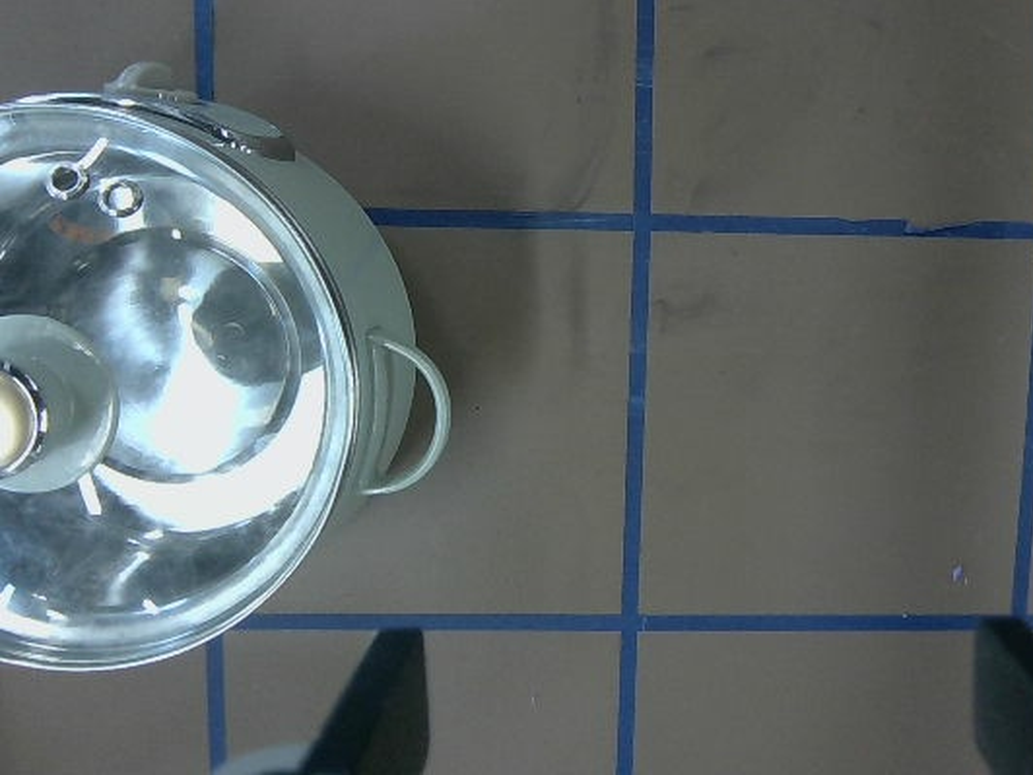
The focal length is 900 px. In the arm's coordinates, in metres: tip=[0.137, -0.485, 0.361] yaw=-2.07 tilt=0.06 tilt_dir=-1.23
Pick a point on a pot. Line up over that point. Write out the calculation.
Pot: pixel (214, 362)
Where the gripper would land: (626, 376)
Offset right in the image: about -0.195 m
Offset up in the image: about 0.022 m
Image right, in the arm's axes = (cos(yaw), sin(yaw)) = (cos(-2.07), sin(-2.07)) = (-0.479, -0.878)
Image up, in the arm's axes = (-sin(yaw), cos(yaw)) = (0.878, -0.479)
Move = offset right * image right + offset up * image up = -0.195 * (-0.479, -0.878) + 0.022 * (0.878, -0.479) = (0.113, 0.161) m
Target = tip + move = (0.137, -0.485) + (0.113, 0.161) = (0.250, -0.324) m
Distance to move = sqrt(0.113^2 + 0.161^2) = 0.197 m
Lined up already (within 0.02 m)? 0.197 >= 0.02, so no
